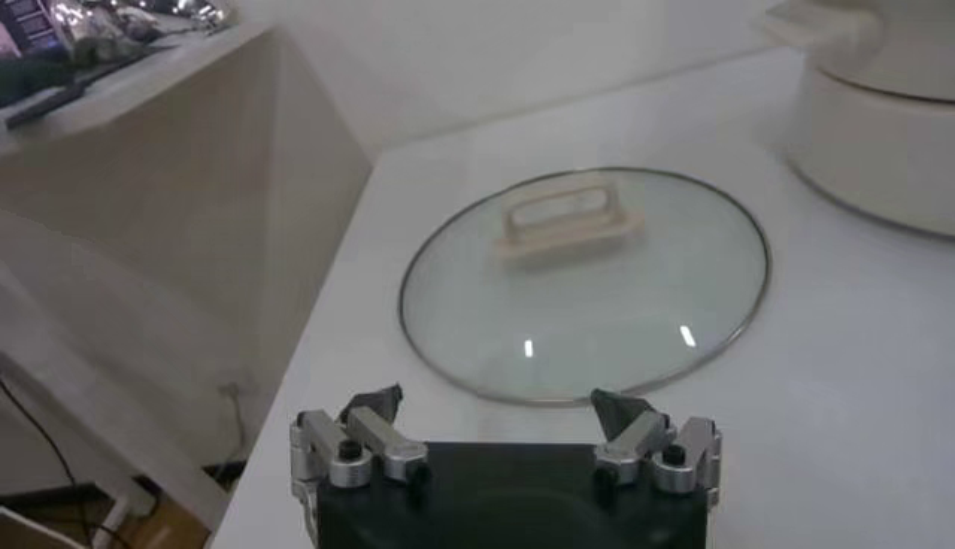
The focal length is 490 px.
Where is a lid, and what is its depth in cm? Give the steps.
Position in the image: (585, 285)
Opposite edges: (400, 320), (768, 248)
Size in the image = √((768 − 400)² + (320 − 248)²) = 375 px
True size ≈ 27.3 cm
Distance = focal length × true size ÷ size in the image = 490 × 27.3 ÷ 375 = 35.7 cm
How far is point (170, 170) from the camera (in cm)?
74.1
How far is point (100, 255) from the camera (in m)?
0.838
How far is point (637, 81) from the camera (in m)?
0.644
